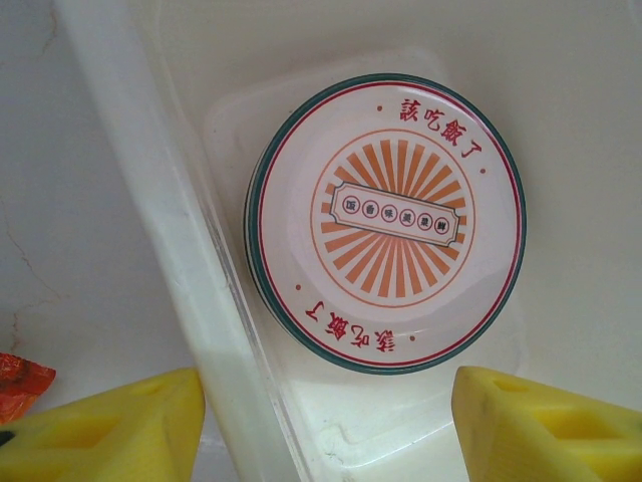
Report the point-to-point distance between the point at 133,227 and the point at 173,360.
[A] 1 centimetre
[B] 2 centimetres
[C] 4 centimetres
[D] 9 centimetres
[D] 9 centimetres
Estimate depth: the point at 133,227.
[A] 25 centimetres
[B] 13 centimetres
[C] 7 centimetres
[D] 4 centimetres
[A] 25 centimetres
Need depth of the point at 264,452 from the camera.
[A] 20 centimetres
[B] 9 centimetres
[B] 9 centimetres
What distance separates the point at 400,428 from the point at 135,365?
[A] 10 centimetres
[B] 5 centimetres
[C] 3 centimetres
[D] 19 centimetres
[D] 19 centimetres
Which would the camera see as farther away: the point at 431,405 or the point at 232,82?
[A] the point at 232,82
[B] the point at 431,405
[B] the point at 431,405
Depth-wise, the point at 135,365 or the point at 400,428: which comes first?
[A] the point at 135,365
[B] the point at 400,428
[A] the point at 135,365
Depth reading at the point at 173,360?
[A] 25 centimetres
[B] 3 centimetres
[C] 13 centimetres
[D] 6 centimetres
[A] 25 centimetres
